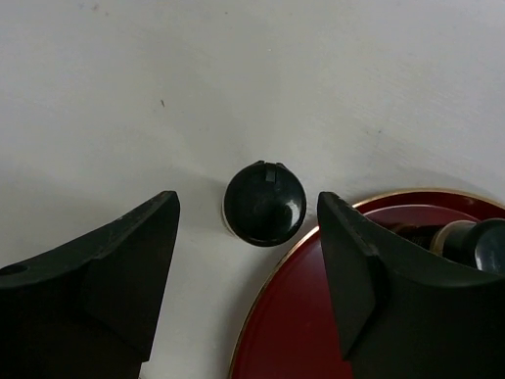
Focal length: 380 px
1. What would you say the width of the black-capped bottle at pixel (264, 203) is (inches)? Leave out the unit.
1.6
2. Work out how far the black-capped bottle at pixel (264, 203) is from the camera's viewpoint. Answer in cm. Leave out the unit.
18.7
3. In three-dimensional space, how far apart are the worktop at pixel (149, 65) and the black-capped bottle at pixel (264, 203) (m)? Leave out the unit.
0.172
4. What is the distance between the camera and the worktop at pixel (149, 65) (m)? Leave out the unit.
0.299
